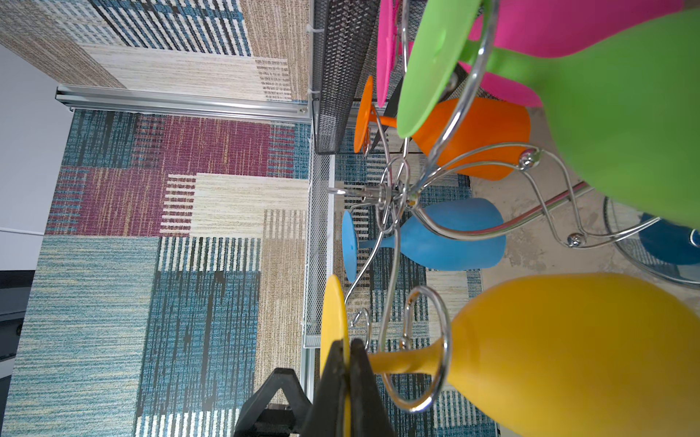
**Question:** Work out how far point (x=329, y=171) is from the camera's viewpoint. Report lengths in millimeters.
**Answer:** about 567 millimeters

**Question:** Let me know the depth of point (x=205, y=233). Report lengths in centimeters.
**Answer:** about 55.3 centimeters

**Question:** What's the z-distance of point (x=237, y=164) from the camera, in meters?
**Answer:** about 0.594 meters

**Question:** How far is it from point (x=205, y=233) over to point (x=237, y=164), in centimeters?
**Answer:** about 16.7 centimeters

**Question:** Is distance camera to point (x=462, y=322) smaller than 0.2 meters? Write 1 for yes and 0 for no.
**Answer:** 1

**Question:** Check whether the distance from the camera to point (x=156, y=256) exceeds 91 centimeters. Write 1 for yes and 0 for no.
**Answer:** 0

